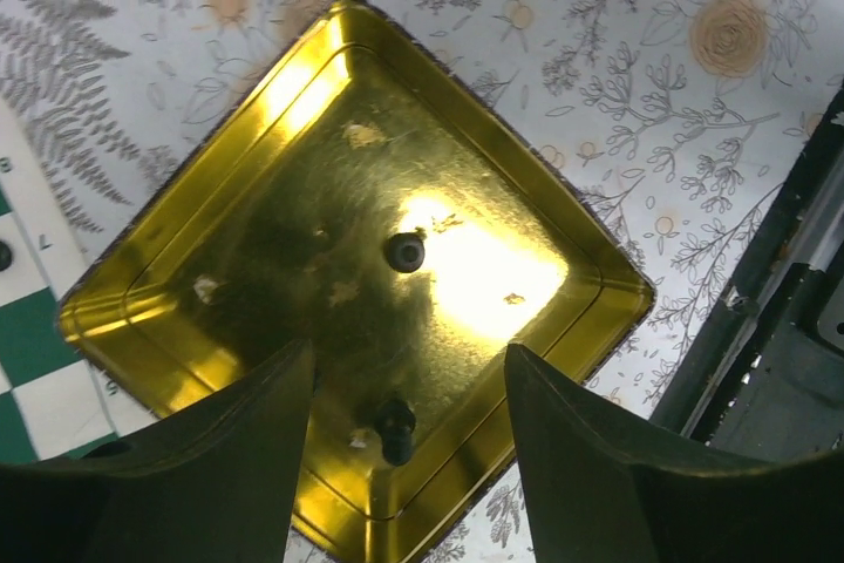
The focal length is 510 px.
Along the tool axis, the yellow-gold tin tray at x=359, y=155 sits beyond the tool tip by twelve centimetres.
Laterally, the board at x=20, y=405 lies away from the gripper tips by nineteen centimetres to the left.
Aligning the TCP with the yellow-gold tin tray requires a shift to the left.
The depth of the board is twenty-three centimetres.
